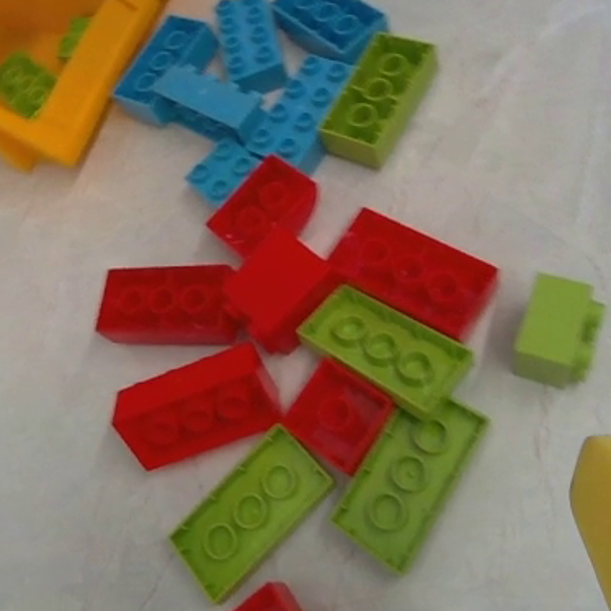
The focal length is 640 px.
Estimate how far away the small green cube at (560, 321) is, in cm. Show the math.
Real size ≈ 4.0 cm
Opposite edges: (545, 383), (571, 280)
Size in the image = sqrt((571 - 545)^2 + (383 - 280)^2) = 106 px
Distance = focal length * real size / size in the image = 640 * 4.0 / 106 = 24.2 cm
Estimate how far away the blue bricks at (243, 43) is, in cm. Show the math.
Real size ≈ 3.2 cm
Opposite edges: (221, 49), (278, 36)
Size in the image = sqrt((278 - 221)^2 + (49 - 36)^2) = 58 px
Distance = focal length * real size / size in the image = 640 * 3.2 / 58 = 35.3 cm
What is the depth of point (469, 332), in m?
0.255
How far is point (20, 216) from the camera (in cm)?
38.1
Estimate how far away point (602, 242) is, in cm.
26.1
